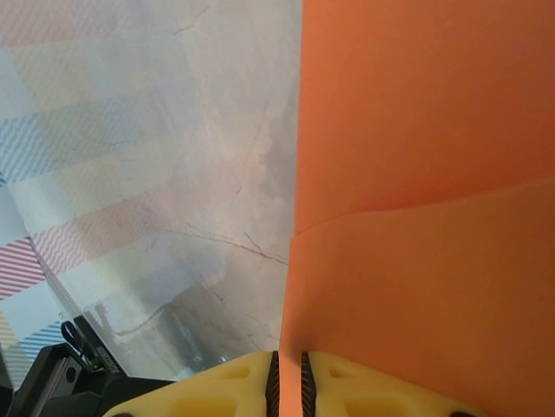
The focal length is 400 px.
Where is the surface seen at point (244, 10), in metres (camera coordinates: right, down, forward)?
(-0.006, -0.035, 0.071)

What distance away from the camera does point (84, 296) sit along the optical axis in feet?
1.275

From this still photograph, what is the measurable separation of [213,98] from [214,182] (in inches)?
0.89

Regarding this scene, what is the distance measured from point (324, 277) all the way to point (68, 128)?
16.5 cm

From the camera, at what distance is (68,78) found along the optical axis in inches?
6.28

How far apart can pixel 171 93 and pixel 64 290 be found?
1.615 feet

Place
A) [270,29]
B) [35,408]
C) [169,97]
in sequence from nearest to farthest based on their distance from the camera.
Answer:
1. [270,29]
2. [169,97]
3. [35,408]

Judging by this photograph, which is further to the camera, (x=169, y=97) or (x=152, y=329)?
(x=152, y=329)

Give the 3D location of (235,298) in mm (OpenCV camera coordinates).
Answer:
(-13, 28, 121)

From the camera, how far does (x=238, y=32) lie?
0.243 feet

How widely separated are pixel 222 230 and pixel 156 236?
2.13 inches

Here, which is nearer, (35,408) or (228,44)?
(228,44)

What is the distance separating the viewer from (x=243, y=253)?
0.106 metres

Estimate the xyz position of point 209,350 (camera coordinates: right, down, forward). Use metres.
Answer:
(-0.028, 0.058, 0.161)

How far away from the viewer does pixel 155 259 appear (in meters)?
0.166

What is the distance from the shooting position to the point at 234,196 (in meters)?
0.098

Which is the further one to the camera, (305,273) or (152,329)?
(152,329)

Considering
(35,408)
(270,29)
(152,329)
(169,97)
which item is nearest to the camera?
(270,29)

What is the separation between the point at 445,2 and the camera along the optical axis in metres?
0.046

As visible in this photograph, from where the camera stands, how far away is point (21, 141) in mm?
304

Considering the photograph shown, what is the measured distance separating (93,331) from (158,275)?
0.338 meters

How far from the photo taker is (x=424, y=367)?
0.065m
